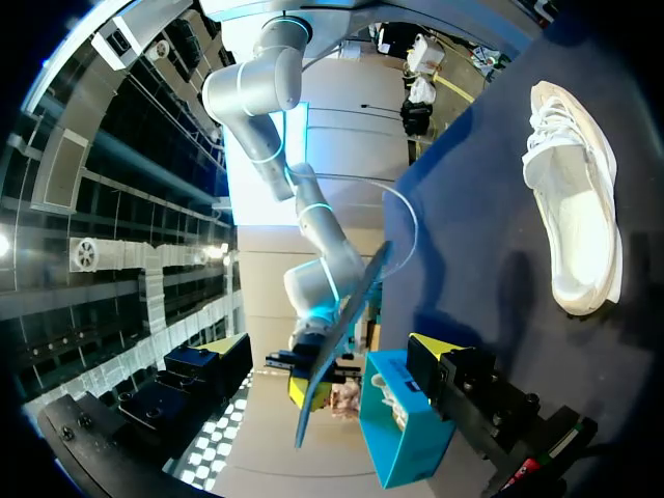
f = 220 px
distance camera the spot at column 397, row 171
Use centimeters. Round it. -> 215
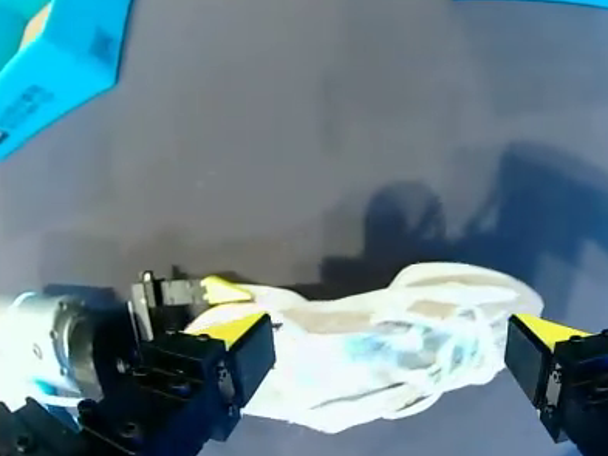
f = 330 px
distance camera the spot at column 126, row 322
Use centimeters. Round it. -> 33
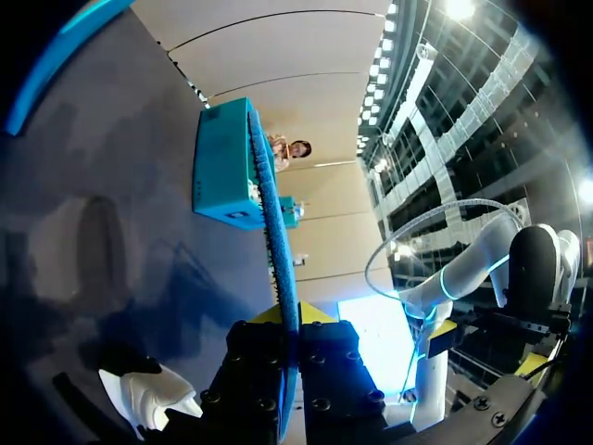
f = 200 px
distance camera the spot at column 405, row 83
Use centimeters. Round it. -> 357
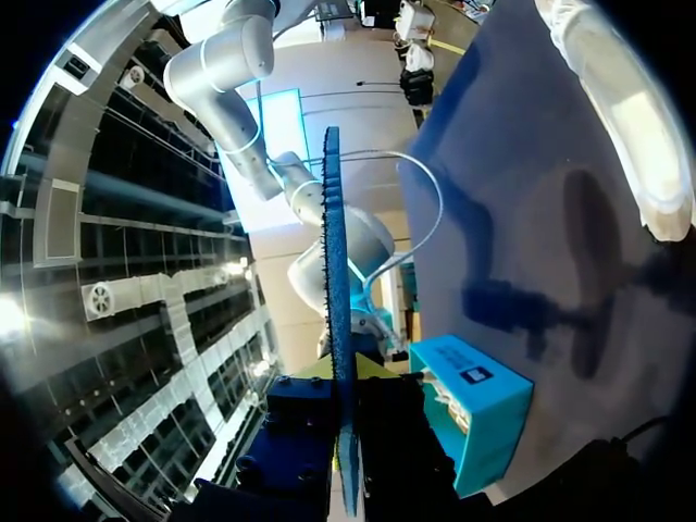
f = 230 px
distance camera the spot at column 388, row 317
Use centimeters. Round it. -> 179
